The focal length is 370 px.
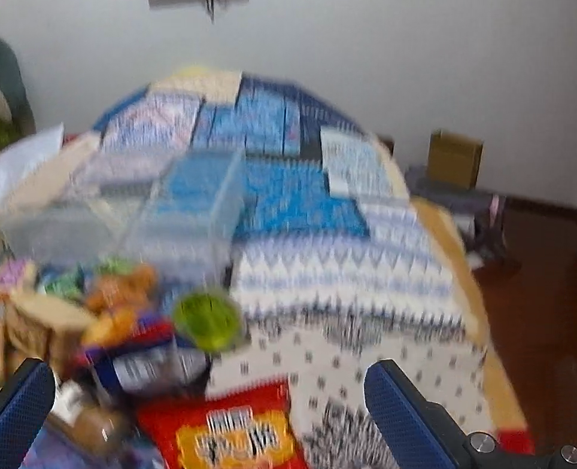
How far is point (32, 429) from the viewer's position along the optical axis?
7.1 cm

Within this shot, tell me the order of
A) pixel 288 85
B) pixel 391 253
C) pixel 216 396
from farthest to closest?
pixel 288 85 > pixel 391 253 > pixel 216 396

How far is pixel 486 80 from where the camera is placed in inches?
54.11

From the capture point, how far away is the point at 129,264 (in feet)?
0.97

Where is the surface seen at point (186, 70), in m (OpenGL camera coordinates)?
(-0.403, 0.711, -1.433)

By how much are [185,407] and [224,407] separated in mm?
22

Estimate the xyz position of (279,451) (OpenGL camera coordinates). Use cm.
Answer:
(0.0, -11.6, -17.6)

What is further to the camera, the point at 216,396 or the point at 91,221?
the point at 91,221

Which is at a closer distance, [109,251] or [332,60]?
[109,251]

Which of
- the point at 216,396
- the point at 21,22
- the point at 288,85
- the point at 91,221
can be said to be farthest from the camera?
the point at 21,22

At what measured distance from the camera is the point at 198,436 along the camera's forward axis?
0.17m

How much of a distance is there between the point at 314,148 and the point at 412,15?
1.07 m

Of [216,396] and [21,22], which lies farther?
[21,22]

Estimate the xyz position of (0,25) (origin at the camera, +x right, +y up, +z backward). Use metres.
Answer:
(-1.335, 1.108, -1.206)

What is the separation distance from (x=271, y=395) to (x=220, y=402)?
0.03 m

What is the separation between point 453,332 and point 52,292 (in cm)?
35.1

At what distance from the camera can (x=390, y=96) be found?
57.84 inches

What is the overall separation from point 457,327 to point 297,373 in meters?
0.17

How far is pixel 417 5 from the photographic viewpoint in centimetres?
122.7

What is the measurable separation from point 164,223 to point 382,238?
23.0 centimetres

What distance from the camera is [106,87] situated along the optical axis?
1460 mm

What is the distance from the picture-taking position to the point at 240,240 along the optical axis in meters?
0.39

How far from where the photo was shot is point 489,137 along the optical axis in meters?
1.53
